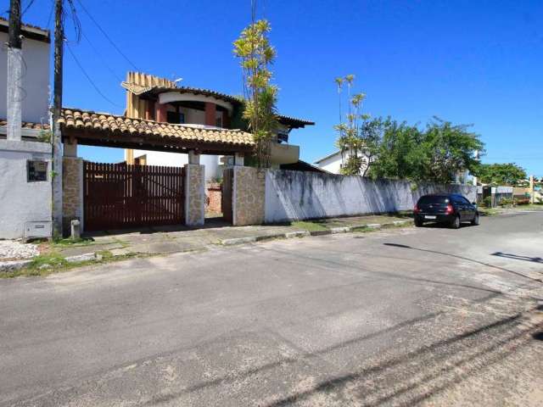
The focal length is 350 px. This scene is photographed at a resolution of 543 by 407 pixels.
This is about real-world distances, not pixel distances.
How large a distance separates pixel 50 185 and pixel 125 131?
105 inches

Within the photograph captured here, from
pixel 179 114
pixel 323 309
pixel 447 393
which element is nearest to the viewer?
pixel 447 393

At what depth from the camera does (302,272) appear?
23.1 ft

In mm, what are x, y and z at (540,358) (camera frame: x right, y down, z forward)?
(2776, 1601, 3633)

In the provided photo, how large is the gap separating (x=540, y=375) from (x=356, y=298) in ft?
8.02

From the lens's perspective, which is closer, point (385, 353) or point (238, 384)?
point (238, 384)

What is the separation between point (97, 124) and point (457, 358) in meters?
11.0

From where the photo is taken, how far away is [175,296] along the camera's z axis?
5453 mm

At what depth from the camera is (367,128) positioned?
2134 cm

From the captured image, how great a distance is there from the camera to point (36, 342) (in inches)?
149

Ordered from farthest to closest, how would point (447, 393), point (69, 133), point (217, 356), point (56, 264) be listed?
point (69, 133) > point (56, 264) > point (217, 356) > point (447, 393)

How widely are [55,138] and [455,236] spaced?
543 inches

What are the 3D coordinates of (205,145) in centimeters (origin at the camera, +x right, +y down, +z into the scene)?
(-243, -214, 1296)

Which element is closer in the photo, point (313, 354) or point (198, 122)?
point (313, 354)

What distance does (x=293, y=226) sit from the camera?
14297 mm

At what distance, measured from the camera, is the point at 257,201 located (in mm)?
14617

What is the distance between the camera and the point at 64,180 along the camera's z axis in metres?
10.6

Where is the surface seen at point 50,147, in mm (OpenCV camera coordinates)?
(-6182, -1554, 9828)

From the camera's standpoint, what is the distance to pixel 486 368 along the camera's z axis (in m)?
3.38

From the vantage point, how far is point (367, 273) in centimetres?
697

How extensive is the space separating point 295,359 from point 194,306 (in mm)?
2027

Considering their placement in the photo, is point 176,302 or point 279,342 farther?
point 176,302

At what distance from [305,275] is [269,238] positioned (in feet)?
16.3
